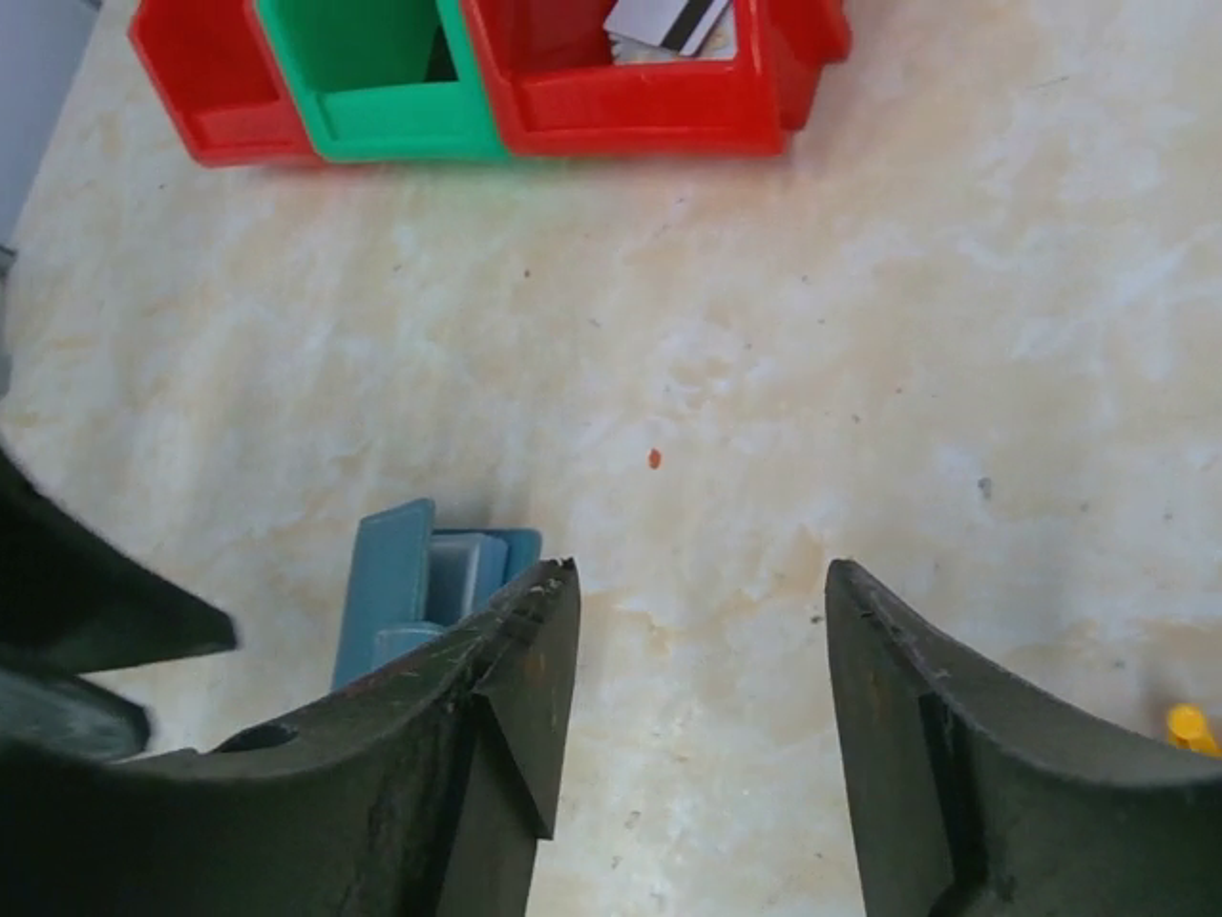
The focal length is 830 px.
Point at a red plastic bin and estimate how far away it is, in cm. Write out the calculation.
Location: (579, 106)
Edges: (484, 78), (818, 78)
Size in the image = 818 − 484 = 334 px
True size ≈ 12.1 cm
Depth = focal length × true size / size in the image = 830 × 12.1 / 334 = 30.1 cm
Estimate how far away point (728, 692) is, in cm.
24.5
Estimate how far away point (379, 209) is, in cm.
40.0
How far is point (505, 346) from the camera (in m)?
0.331
